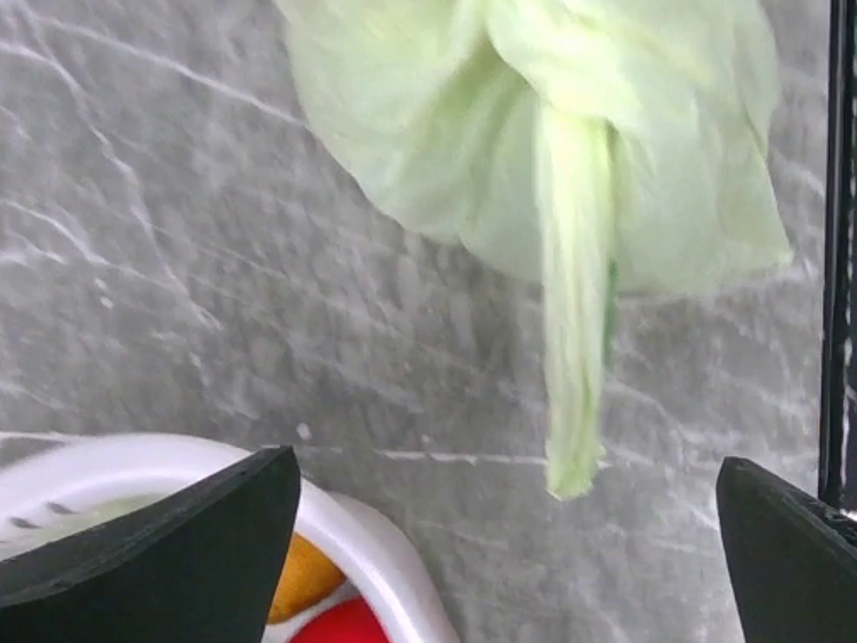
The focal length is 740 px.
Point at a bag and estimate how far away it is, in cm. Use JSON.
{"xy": [540, 107], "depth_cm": 24.7}
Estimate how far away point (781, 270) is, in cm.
36.3
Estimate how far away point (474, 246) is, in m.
0.342
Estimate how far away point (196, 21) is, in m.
0.377
